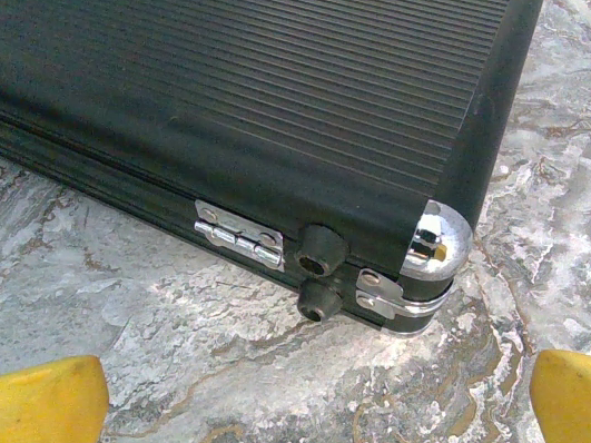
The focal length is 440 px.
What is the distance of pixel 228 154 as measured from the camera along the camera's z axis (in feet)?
0.419

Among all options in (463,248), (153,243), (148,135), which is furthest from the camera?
(153,243)

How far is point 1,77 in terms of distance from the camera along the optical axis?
0.499 ft

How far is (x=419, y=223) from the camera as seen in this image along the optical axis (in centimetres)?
11.0

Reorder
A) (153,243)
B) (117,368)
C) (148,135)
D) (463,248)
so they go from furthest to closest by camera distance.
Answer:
(153,243), (117,368), (148,135), (463,248)

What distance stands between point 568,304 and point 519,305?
2.0 cm

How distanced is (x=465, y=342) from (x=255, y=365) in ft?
0.251

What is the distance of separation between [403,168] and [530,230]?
0.100m

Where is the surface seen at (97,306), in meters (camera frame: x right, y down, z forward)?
(-0.075, 0.032, 0.169)

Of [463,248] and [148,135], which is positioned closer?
[463,248]

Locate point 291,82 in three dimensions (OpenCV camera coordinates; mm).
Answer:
(-1, -46, 142)

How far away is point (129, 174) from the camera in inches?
5.88

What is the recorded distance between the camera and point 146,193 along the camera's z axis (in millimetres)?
157

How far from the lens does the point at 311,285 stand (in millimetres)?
144

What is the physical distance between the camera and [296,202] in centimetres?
12.0

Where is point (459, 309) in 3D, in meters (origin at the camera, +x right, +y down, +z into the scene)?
(0.063, 0.034, 0.164)

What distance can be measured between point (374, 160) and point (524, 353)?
0.095 metres

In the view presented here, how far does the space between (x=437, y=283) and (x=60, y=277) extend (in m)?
0.145

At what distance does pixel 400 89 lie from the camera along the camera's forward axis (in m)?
0.140

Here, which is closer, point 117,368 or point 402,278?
point 402,278

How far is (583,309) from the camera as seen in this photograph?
163mm

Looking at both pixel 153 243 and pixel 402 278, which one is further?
pixel 153 243
